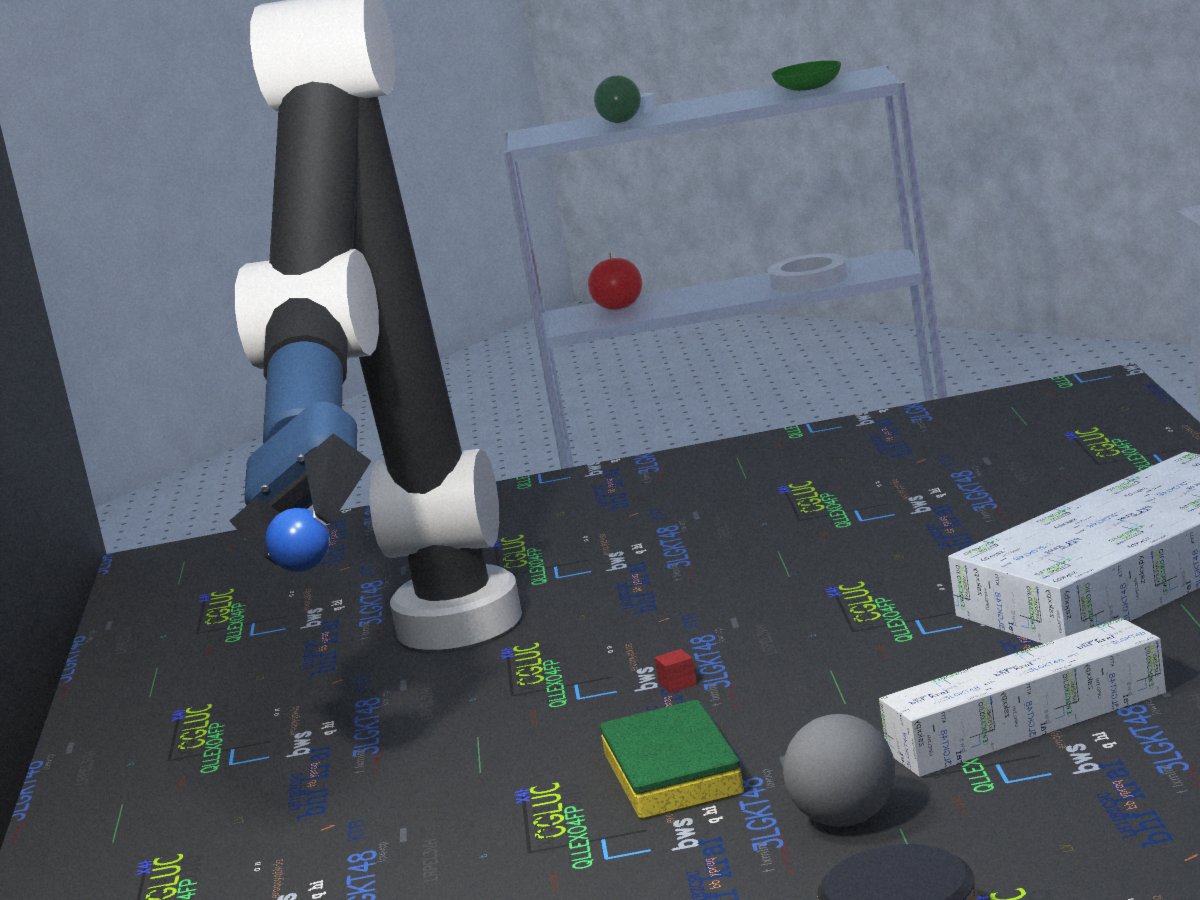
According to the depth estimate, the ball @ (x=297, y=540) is 1.50 m from the camera.
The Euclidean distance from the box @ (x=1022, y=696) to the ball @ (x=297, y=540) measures 0.46 m.
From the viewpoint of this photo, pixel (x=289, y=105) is 1.67 m away.
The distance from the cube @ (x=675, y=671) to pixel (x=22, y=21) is 3.47 m.
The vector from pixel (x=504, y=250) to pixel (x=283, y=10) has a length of 4.13 m.
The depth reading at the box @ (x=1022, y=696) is 1.52 m.
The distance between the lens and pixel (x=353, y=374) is 5.49 m.
